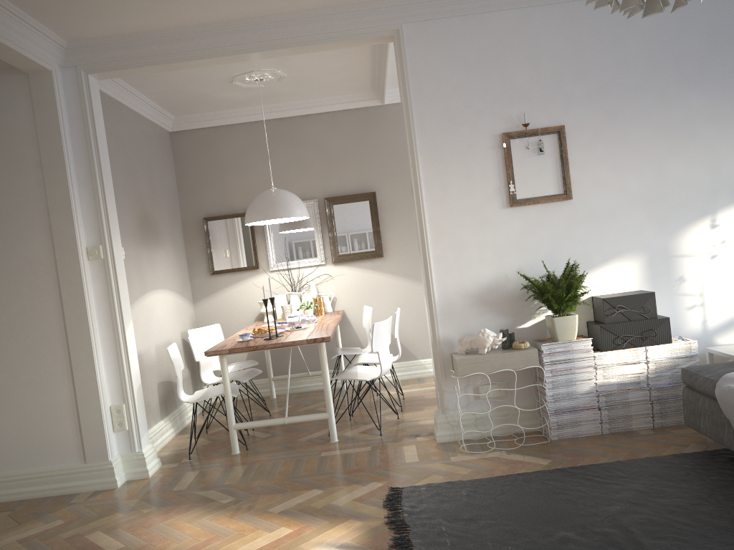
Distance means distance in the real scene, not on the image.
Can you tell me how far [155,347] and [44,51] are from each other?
229cm

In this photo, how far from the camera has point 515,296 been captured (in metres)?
4.07

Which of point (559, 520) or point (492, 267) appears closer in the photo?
point (559, 520)

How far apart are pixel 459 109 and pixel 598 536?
259cm

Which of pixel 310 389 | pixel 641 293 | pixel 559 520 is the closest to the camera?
pixel 559 520

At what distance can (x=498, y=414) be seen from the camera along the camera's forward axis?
408 cm

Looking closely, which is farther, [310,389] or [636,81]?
[310,389]

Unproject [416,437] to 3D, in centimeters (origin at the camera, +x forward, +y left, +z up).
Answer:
(425, -33, -102)

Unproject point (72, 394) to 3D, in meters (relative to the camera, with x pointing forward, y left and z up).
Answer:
(3.99, 1.85, -0.69)

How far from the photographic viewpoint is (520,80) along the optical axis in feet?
13.1

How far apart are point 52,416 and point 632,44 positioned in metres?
4.33

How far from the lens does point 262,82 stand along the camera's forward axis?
5.27 metres

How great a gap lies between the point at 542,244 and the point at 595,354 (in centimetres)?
75

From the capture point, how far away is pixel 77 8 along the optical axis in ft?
11.4

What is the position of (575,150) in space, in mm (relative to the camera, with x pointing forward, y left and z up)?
(4021, -1317, 850)

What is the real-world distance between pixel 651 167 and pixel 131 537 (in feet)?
12.1

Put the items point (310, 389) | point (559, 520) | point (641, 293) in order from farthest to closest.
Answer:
1. point (310, 389)
2. point (641, 293)
3. point (559, 520)

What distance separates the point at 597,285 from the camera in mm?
4061

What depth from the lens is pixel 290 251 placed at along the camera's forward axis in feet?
20.3

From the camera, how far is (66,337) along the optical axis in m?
3.98

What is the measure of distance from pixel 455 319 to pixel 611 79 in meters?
1.80

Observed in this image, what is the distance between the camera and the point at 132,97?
200 inches
